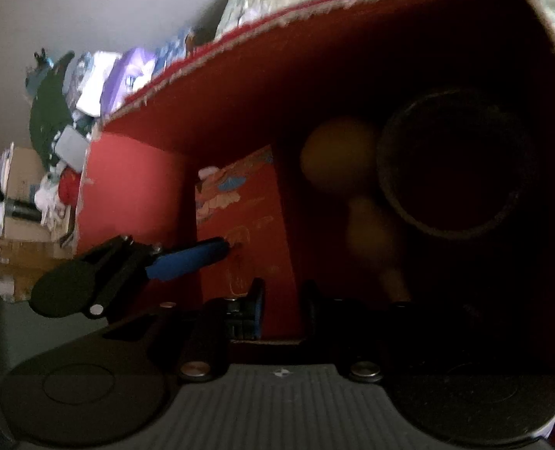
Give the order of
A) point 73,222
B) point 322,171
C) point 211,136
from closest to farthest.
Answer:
1. point 322,171
2. point 211,136
3. point 73,222

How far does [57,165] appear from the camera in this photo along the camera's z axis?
542 mm

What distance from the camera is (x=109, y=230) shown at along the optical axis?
215 mm

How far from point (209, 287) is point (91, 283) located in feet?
0.306

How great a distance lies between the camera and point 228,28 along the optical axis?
13.13 inches

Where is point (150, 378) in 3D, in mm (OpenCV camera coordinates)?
(-27, 33, 51)

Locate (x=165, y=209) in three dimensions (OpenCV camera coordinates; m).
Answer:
(-0.110, -0.014, 0.267)

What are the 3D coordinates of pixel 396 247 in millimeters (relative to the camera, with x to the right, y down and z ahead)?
(67, 13, 152)

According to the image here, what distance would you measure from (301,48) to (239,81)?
0.044 m

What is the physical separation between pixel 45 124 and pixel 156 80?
1.744ft

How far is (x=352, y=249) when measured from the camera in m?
0.170

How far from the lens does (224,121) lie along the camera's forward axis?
198mm

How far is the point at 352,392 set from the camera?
49mm

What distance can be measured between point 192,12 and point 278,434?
2.206 feet

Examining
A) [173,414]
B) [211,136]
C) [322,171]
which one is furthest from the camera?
[211,136]

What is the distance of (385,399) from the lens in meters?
0.046

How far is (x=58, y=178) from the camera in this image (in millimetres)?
573

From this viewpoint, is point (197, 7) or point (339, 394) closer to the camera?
point (339, 394)

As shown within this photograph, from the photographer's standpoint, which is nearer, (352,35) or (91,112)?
(352,35)

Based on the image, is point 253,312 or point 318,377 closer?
point 318,377

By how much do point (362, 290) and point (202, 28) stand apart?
549 millimetres

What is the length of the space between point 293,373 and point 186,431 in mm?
26

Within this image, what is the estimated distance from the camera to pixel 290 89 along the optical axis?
0.503 feet
